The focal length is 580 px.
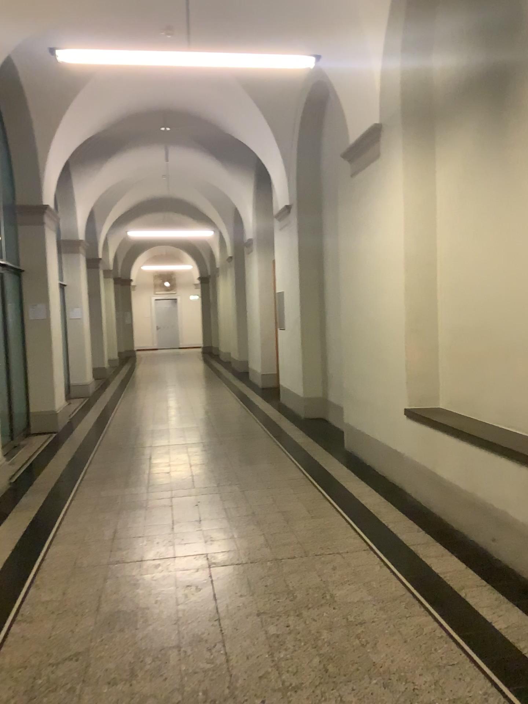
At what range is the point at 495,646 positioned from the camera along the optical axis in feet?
8.35

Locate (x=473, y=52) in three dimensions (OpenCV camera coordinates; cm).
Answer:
(142, -198, 396)

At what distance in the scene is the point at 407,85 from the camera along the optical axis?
14.8ft

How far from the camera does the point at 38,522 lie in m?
4.20

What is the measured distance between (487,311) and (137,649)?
9.58ft

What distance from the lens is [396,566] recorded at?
3.35 metres

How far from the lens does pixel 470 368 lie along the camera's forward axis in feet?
13.7

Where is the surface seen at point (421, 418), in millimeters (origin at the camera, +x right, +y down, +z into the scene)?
(1180, 551, 4367)

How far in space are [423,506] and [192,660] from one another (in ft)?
7.59

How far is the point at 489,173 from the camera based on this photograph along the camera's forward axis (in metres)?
3.82

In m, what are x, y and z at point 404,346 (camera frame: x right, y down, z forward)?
(1.16, 0.02, 4.78)

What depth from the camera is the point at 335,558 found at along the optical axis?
349 centimetres

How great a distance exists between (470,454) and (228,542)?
5.46 feet

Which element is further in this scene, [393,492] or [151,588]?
[393,492]

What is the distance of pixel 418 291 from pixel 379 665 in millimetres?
2966

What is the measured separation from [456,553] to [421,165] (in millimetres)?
2855

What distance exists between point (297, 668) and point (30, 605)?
1.48 meters

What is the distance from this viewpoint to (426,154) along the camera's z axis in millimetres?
4543

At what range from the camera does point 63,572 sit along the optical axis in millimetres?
3410
